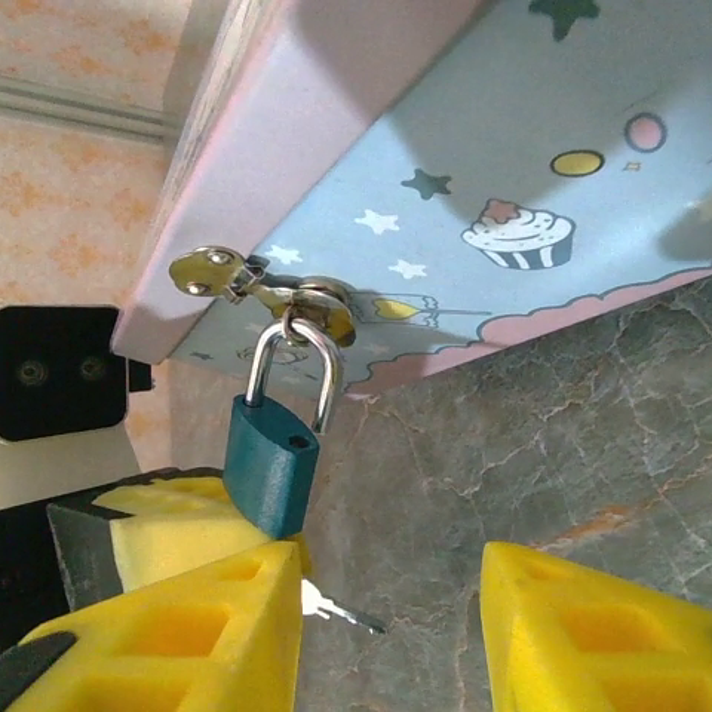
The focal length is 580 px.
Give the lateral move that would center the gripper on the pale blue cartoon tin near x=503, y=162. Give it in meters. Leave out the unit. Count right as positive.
+0.015
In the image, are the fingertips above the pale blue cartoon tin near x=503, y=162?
No.
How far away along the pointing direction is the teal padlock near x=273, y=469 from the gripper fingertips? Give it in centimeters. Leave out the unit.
3.0
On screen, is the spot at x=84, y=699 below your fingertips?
Yes.
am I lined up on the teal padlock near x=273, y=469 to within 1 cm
No.
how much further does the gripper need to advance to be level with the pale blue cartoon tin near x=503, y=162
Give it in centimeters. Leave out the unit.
1.2
